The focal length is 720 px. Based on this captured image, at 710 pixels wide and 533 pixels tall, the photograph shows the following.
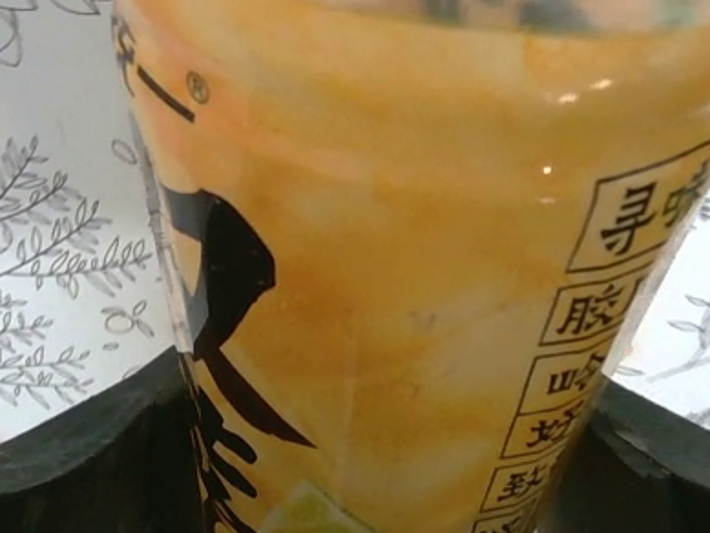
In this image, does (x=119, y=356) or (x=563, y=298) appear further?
(x=119, y=356)

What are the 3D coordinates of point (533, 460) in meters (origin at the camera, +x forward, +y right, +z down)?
(0.086, 0.021, 0.023)

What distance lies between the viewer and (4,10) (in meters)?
0.128

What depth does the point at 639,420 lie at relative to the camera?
9.4 cm

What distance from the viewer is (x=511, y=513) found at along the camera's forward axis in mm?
93

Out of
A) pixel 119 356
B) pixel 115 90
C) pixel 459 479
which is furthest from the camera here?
pixel 119 356

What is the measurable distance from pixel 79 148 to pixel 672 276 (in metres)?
0.142

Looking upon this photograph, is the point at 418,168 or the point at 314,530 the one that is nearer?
the point at 418,168

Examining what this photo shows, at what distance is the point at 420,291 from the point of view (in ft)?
0.206

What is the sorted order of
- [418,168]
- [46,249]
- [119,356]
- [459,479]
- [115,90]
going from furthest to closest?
[119,356]
[46,249]
[115,90]
[459,479]
[418,168]

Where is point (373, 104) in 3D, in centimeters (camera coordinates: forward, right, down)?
(5.3, 0.1, -1.2)

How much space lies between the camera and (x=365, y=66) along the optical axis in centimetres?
5.2

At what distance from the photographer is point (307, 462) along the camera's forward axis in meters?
0.080

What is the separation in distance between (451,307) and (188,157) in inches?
1.04

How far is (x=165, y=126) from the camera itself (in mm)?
61

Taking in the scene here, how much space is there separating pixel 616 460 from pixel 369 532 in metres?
0.030

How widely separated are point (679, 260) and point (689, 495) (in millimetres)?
122

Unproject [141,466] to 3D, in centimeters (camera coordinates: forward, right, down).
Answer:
(8.7, -2.6, 2.4)

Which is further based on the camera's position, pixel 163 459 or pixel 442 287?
pixel 163 459

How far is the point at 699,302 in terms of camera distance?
0.603ft

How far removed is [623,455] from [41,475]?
6.2 cm

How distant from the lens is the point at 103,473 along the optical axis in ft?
0.251
